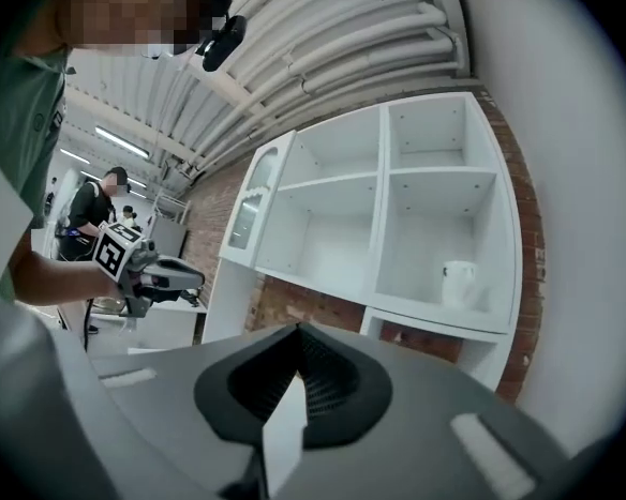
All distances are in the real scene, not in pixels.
Q: distance between the point at 154,221 and the point at 437,164? No need to be exact.

323 centimeters.

is the camera less than 70 centimeters away from the point at 243,133
True or false?

False.

Okay, the point at 282,308 versus the point at 437,164: which one's closer to the camera?

The point at 437,164.

